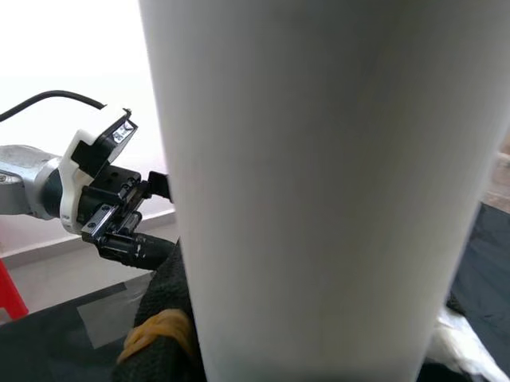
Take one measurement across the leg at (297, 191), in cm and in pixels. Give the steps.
True size ~ 5.4 cm
Edge pixels: (171, 191), (482, 191)
Apparent size = 482 - 171 = 311 px
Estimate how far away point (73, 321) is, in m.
0.307
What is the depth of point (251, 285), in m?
0.056
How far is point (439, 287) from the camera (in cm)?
6.0
